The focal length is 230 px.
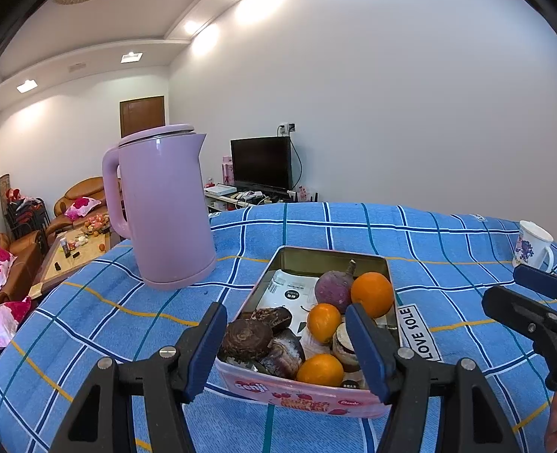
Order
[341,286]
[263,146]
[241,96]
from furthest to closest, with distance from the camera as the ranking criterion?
[241,96], [263,146], [341,286]

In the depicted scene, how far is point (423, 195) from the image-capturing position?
1217 mm

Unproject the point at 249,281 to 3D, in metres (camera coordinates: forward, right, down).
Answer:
(0.321, -0.042, 0.078)

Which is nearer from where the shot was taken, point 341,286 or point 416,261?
point 341,286

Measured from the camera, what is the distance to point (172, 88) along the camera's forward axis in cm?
334.8

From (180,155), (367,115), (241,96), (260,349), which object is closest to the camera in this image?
(260,349)

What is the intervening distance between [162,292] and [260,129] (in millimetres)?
2075

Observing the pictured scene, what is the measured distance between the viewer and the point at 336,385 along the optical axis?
0.488ft

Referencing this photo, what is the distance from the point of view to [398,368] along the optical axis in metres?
0.063

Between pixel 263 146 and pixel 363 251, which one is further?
pixel 263 146

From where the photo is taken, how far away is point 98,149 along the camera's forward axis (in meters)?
2.918

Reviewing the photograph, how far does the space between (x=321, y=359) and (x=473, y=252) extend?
420 millimetres

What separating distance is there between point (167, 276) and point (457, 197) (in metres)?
1.447

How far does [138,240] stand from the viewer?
0.286 metres

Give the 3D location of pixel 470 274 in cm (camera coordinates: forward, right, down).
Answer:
(29.4, 33.6, 7.5)

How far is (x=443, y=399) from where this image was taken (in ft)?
0.162

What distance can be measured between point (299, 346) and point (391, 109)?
1.505 metres

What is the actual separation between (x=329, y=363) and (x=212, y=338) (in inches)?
4.48

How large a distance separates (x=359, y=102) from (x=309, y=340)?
5.154 ft

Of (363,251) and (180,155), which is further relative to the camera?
(363,251)

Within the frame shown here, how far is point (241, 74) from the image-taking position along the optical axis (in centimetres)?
204.6

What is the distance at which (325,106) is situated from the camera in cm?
153.3

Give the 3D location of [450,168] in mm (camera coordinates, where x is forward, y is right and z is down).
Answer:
(1039, 996, -365)
